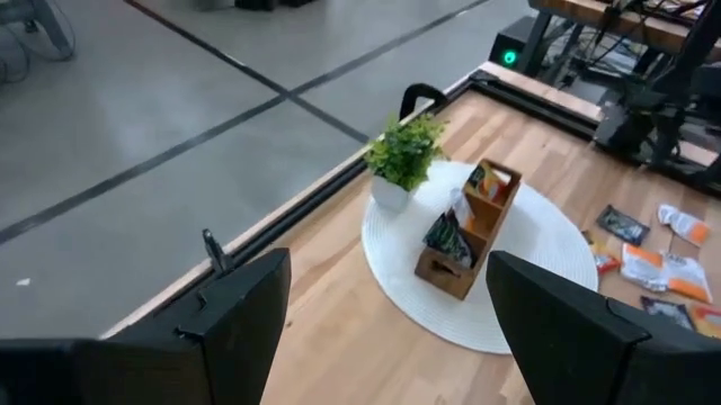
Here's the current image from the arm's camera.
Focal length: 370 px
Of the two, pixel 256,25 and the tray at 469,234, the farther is pixel 256,25.
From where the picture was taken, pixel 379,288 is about 1.7 feet away.
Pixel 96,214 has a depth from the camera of 5.4 feet.
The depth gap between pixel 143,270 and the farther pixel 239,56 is 4.1 feet.
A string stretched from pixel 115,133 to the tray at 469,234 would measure 7.2 feet.
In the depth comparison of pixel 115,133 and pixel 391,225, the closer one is pixel 391,225.
